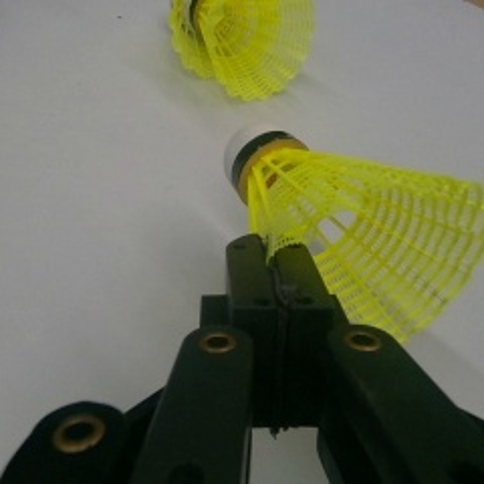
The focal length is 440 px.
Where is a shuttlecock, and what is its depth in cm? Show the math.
Position in the image: (243, 39)
Endpoints: (176, 50), (309, 50)
Apparent size = 309 - 176 = 133 px
Actual size ≈ 7.7 cm
Depth = focal length × actual size / apparent size = 440 × 7.7 / 133 = 25.5 cm
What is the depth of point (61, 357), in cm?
14.2
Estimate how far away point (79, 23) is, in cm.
28.0
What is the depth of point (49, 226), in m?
0.174
